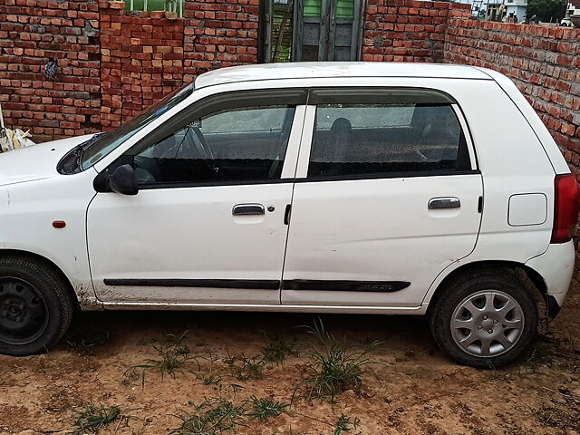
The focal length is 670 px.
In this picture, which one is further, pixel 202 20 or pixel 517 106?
pixel 202 20

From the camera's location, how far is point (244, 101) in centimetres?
398

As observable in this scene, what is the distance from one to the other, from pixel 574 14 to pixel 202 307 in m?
4.59

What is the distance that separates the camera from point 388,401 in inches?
150

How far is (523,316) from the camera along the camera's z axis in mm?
4062

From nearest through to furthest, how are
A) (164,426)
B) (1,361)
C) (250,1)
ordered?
(164,426) < (1,361) < (250,1)

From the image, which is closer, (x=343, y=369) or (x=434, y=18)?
(x=343, y=369)

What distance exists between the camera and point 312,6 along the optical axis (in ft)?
29.6

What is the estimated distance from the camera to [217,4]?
27.6 ft

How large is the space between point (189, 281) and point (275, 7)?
19.3ft

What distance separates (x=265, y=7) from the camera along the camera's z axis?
891 centimetres

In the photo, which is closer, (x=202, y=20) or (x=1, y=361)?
(x=1, y=361)

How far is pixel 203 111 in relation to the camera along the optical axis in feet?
13.0

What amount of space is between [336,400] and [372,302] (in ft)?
2.12

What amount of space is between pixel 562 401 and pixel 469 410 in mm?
590

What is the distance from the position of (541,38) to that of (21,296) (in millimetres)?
4901

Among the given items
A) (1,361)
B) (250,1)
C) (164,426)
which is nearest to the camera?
(164,426)

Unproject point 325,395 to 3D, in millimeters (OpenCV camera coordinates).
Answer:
(206, 1023, 3834)

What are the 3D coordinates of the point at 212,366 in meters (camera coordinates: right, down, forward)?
(-0.48, 0.92, 4.12)

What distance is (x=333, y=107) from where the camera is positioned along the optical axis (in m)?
3.98

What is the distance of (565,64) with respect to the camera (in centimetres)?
555

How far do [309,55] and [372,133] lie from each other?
554cm

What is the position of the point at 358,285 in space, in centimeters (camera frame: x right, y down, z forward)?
(41, 41, 403)
